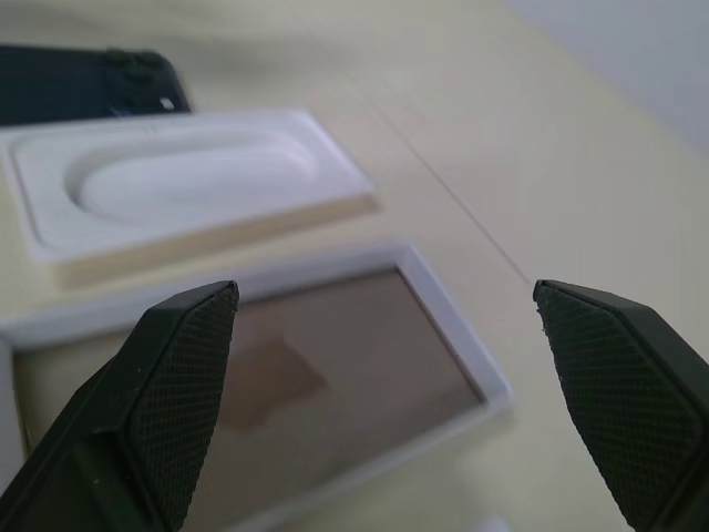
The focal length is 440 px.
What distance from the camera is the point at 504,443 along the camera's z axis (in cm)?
17.9

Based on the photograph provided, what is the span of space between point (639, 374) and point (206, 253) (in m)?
0.180

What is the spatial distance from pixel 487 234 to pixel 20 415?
0.794ft

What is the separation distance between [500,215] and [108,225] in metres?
0.227

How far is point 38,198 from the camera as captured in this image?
198 mm

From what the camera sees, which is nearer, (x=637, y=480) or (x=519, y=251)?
(x=637, y=480)

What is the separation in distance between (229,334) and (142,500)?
0.134 feet

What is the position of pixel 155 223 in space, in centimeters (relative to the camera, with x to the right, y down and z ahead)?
(-9.3, -2.0, 20.9)

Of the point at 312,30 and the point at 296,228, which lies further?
the point at 312,30

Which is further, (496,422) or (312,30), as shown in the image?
(312,30)

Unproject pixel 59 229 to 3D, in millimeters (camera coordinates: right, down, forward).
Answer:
(-128, -15, 191)

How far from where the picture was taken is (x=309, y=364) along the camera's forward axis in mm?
183

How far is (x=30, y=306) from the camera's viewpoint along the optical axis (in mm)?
168

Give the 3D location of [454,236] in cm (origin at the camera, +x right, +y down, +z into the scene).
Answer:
(6.3, -1.7, 26.0)

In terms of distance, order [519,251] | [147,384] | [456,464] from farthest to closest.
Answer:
[519,251]
[456,464]
[147,384]

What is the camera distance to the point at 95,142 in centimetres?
23.1

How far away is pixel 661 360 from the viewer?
0.211 ft

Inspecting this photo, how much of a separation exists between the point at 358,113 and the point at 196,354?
0.282 metres

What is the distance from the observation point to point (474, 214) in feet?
0.918

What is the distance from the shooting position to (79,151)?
0.224 meters

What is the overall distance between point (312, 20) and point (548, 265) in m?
0.326

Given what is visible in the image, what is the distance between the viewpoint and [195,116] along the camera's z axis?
0.270 meters

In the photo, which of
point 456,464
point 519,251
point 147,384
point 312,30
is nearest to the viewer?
point 147,384
